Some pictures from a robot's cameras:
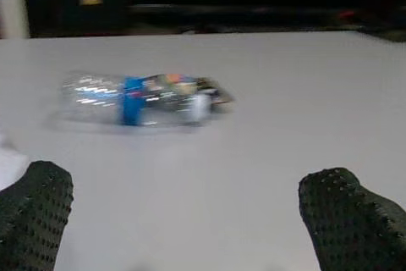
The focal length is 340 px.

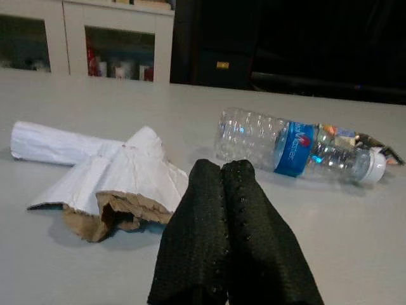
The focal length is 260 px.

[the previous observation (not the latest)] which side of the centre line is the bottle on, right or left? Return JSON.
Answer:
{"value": "left"}
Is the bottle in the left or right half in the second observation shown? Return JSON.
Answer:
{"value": "right"}
